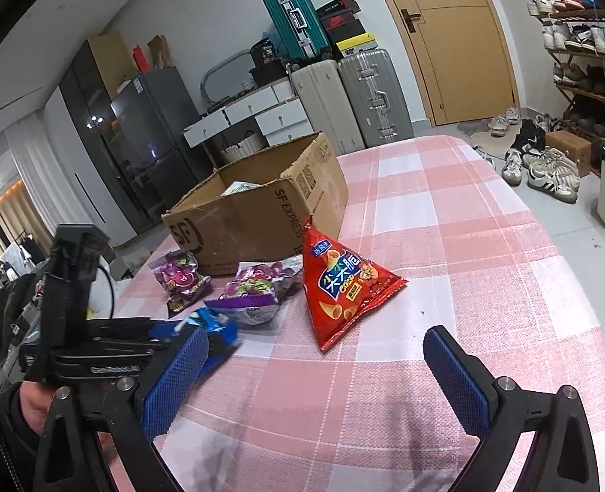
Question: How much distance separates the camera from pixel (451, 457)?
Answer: About 9.9 centimetres.

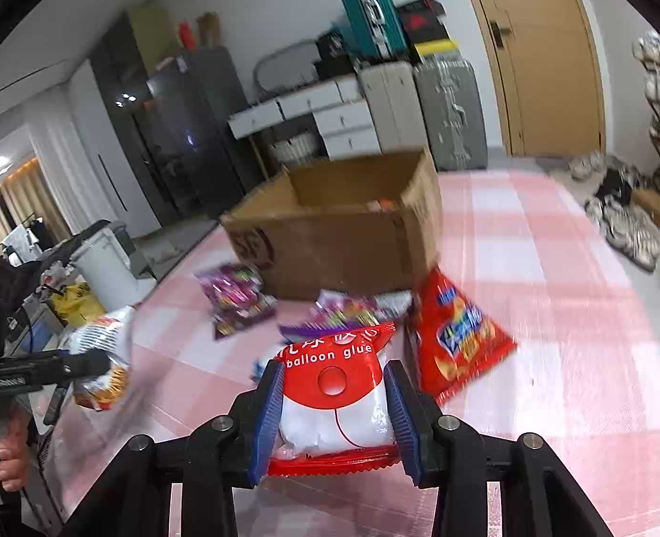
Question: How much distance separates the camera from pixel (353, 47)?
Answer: About 174.0 centimetres.

